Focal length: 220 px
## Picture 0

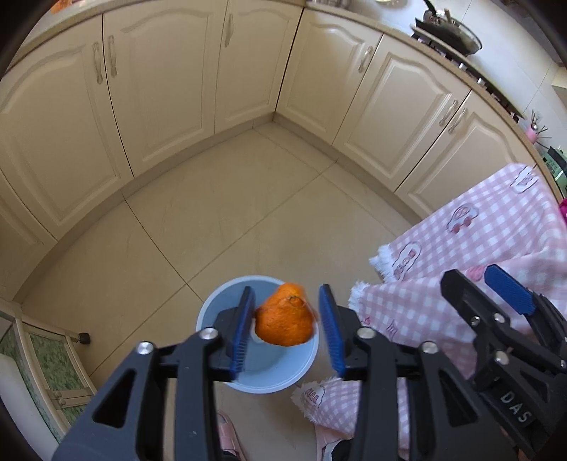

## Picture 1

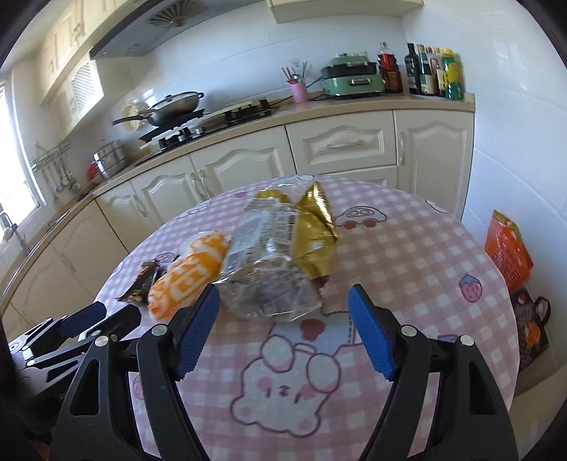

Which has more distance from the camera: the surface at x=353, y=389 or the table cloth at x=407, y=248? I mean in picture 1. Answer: the table cloth at x=407, y=248
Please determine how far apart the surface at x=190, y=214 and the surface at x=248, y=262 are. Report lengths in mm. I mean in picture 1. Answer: 283 mm
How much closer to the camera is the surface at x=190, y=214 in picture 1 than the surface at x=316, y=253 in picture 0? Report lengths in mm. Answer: 416 mm
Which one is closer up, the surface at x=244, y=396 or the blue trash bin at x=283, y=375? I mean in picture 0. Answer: the blue trash bin at x=283, y=375
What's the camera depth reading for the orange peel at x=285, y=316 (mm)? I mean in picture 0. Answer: 112 mm
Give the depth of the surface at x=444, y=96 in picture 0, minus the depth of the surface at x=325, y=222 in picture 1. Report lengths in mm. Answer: 349 mm
